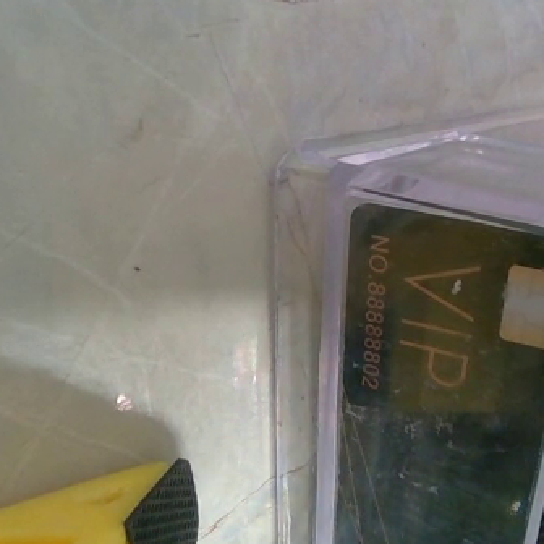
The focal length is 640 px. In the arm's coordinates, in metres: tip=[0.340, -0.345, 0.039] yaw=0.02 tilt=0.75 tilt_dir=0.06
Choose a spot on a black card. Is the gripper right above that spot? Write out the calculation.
Black card: pixel (463, 402)
Spot straight below the gripper: (279, 431)
Offset right in the picture ~ 0.014 m
Offset up in the picture ~ 0.014 m
Picture right, in the arm's axes = (cos(yaw), sin(yaw)) = (cos(0.02), sin(0.02)) = (1.000, 0.020)
Picture up, in the arm's axes = (-sin(yaw), cos(yaw)) = (-0.020, 1.000)
Move = offset right * picture right + offset up * picture up = 0.014 * (1.000, 0.020) + 0.014 * (-0.020, 1.000) = (0.014, 0.014) m
Goal = tip + move = (0.340, -0.345) + (0.014, 0.014) = (0.354, -0.331) m
Length of the move = sqrt(0.014**2 + 0.014**2) = 0.01980 m
Lined up (within 0.02 m)? 0.01980 < 0.02, so yes
